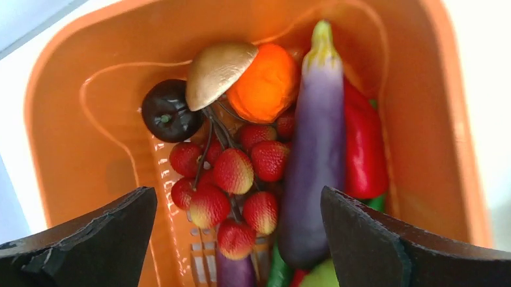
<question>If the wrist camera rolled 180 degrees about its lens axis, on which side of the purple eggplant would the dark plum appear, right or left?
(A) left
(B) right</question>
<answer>B</answer>
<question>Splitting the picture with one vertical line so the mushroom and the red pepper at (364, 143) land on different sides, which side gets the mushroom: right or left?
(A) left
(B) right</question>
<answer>A</answer>
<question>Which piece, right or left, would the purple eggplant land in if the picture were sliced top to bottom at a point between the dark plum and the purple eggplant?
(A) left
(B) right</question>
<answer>B</answer>
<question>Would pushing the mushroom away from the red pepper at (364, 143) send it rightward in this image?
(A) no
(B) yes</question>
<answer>A</answer>
